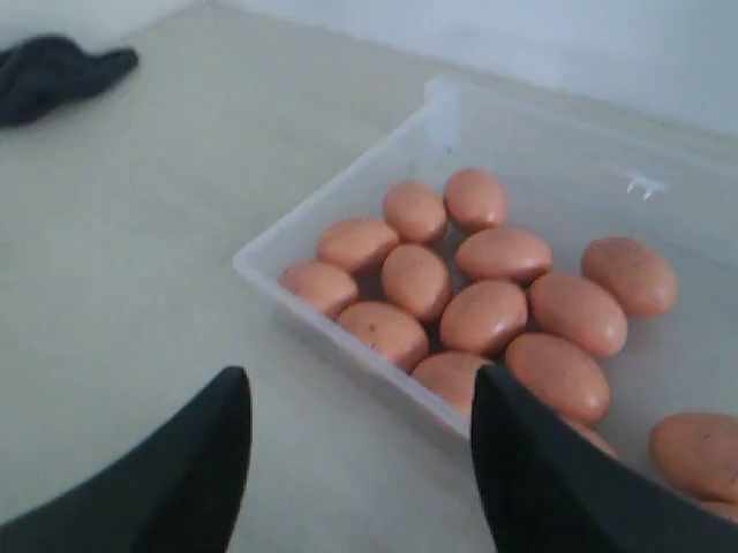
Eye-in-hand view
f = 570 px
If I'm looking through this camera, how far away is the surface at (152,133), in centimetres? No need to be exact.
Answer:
60 centimetres
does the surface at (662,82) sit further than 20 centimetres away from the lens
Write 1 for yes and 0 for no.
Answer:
1
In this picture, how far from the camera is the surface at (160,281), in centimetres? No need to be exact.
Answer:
44 centimetres
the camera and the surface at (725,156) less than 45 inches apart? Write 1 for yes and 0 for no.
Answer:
1
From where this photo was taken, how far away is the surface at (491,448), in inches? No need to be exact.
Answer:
4 inches
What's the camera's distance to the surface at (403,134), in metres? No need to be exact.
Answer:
0.42 metres
